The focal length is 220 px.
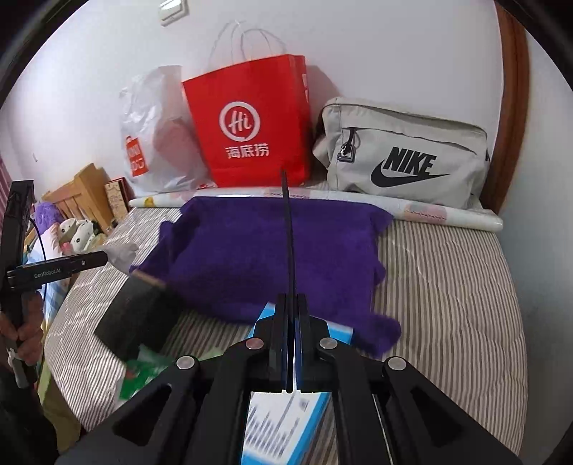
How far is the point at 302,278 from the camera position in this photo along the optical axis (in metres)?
0.294

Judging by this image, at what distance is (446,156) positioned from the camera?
0.288 m

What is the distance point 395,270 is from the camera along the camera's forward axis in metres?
0.288

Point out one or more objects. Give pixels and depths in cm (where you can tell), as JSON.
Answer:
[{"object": "grey Nike pouch", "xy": [405, 154], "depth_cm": 31.1}, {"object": "rolled printed mat", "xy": [430, 211], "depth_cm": 31.9}, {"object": "thin black strap", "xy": [288, 229]}]

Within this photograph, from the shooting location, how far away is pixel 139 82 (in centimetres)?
29.9

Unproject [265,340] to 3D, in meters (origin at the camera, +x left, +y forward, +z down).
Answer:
(0.010, 0.082, 0.039)

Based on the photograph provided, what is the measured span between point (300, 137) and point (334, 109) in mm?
84

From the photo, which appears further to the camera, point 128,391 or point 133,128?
point 133,128

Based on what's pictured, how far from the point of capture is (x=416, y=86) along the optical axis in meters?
0.323

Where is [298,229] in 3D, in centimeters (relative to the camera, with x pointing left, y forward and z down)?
(-1.2, 35.9, -2.3)

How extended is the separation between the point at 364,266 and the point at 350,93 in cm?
37.3

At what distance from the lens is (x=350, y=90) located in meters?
0.377

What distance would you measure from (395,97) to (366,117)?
5.64 inches

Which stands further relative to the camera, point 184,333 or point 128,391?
point 184,333

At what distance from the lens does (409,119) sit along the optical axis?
0.297 metres

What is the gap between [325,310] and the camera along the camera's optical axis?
253mm

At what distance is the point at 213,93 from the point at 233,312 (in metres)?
0.385

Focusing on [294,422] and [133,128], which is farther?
[133,128]
